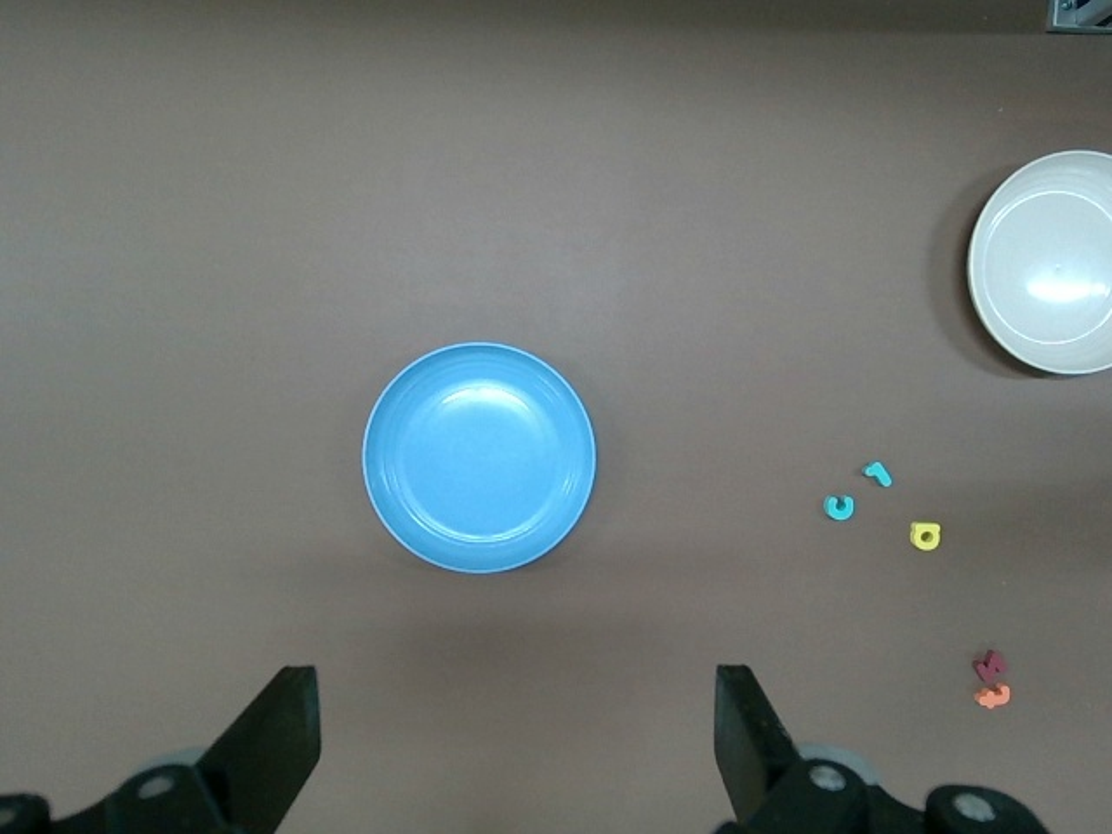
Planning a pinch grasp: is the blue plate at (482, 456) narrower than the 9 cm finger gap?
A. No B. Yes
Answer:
A.
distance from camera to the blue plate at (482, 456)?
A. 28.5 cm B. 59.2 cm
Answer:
B.
